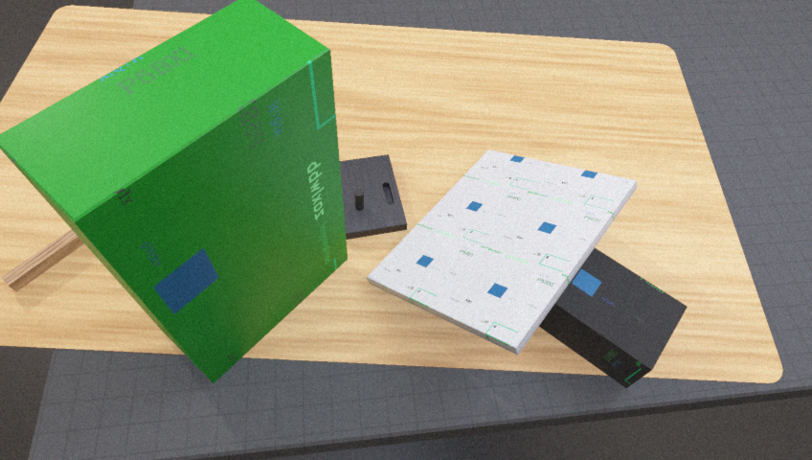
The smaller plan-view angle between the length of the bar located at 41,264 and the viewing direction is 35 deg.
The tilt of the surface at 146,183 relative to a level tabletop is 90 deg.
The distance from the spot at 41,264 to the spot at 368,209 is 234 millimeters.
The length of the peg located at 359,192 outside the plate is 19 millimeters.
